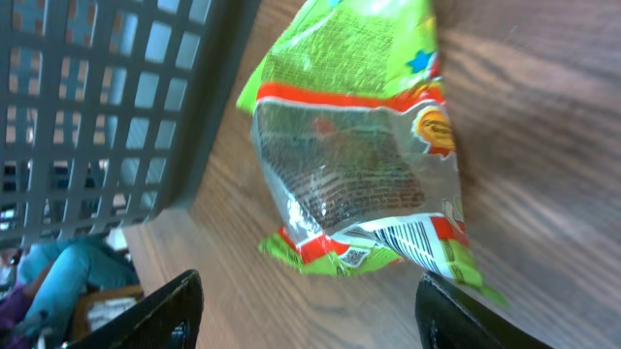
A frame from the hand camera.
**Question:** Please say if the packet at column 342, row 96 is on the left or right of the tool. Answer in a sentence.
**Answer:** The lateral correction needed for the packet is to the right.

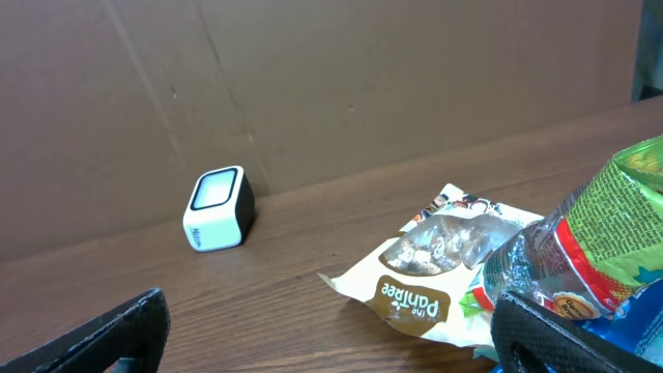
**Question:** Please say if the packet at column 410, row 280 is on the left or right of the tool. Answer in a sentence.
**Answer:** The lateral correction needed for the packet at column 410, row 280 is to the right.

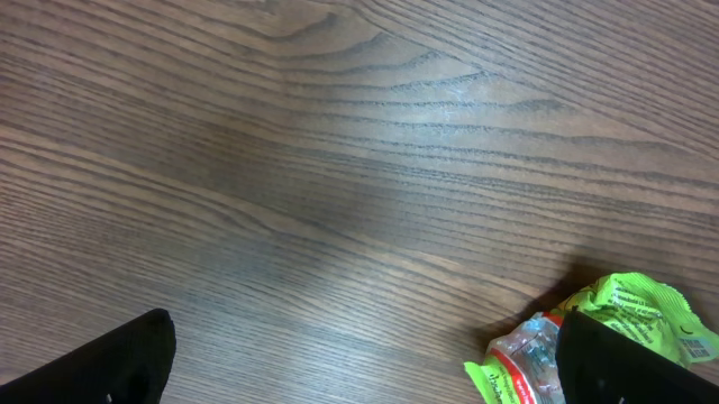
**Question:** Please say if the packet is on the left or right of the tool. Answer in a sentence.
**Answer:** The lateral correction needed for the packet is to the right.

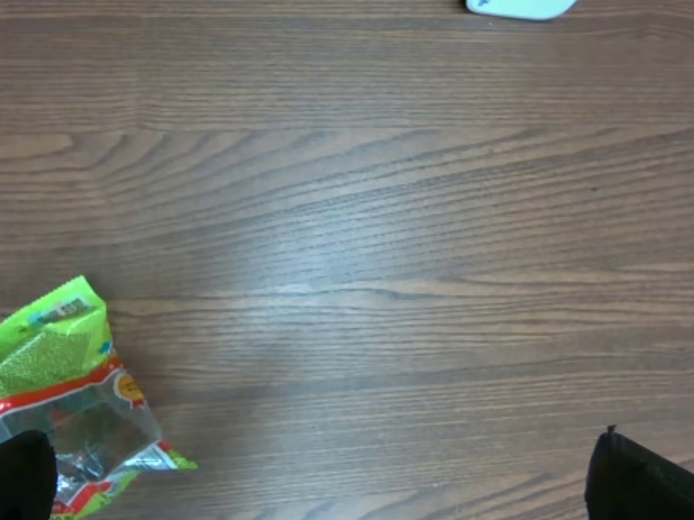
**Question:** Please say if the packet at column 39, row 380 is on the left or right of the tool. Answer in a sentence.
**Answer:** The lateral correction needed for the packet at column 39, row 380 is to the left.

